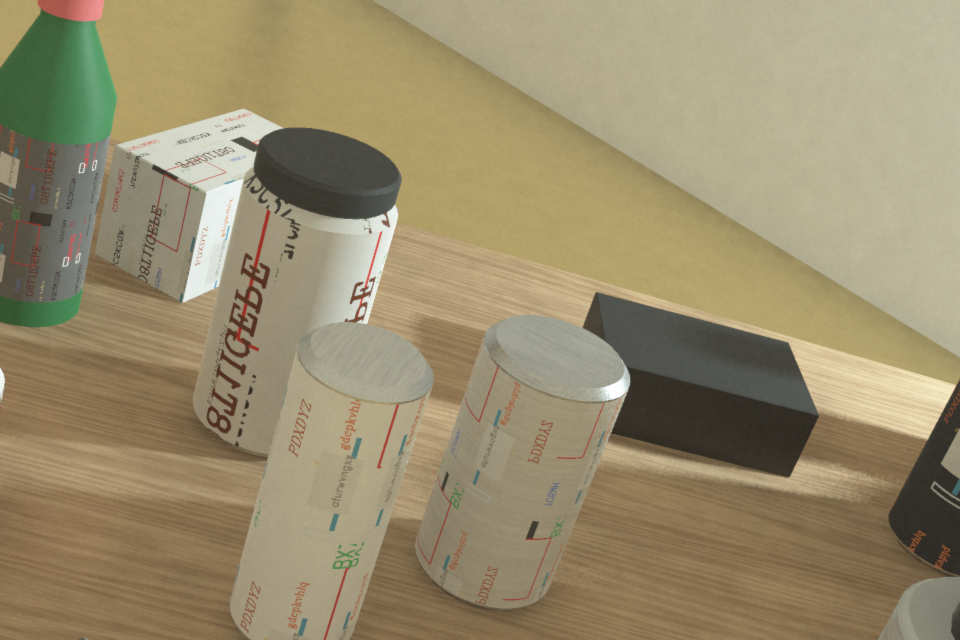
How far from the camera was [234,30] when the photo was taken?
369.0 cm

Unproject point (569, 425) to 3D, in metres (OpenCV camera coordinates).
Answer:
(0.037, 0.044, 0.580)

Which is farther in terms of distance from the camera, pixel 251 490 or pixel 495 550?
pixel 251 490

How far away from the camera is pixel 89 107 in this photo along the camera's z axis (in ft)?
2.211

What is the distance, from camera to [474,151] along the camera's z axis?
342.4 cm

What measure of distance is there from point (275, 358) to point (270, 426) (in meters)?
0.038

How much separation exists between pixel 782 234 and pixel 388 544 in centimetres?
292.0

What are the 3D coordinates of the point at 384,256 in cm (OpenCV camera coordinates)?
(-4.5, -3.0, 65.4)

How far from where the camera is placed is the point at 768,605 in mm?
697

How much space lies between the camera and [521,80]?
3.946 meters

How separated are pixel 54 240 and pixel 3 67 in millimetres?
88

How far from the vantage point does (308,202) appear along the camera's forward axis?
2.022 ft

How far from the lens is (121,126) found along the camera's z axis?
2.946 metres

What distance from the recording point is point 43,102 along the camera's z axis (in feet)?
2.177

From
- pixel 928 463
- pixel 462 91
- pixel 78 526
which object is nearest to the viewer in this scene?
pixel 78 526

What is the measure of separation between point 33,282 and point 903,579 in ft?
1.591

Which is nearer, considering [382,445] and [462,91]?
[382,445]
